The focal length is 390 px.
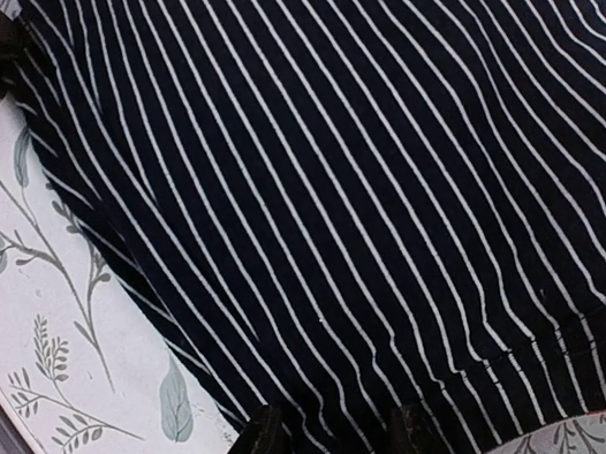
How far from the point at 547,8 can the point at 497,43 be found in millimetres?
25

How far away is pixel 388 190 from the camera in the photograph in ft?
0.32

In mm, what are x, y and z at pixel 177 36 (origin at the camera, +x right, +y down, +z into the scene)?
(-40, -59, 109)

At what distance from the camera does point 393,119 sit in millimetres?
98

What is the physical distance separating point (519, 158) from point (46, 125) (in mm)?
155

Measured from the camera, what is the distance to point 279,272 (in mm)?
102

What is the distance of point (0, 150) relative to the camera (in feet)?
0.41

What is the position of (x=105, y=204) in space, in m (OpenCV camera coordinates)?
(-0.062, -0.007, 0.112)

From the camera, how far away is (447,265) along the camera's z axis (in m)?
0.10

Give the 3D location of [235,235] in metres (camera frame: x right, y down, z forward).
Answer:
(-0.018, 0.002, 0.104)

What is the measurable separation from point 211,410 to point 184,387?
0.01 m

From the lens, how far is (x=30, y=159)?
122 mm

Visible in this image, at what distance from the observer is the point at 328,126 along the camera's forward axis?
3.96 inches

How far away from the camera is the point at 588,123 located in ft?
0.29

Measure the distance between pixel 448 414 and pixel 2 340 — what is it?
6.50 inches

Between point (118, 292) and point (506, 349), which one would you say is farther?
point (118, 292)

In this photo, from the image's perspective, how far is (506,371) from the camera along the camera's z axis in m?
0.09

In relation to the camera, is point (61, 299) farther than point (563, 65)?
Yes

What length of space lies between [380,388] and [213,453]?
57 mm

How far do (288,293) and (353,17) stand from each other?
0.08 m
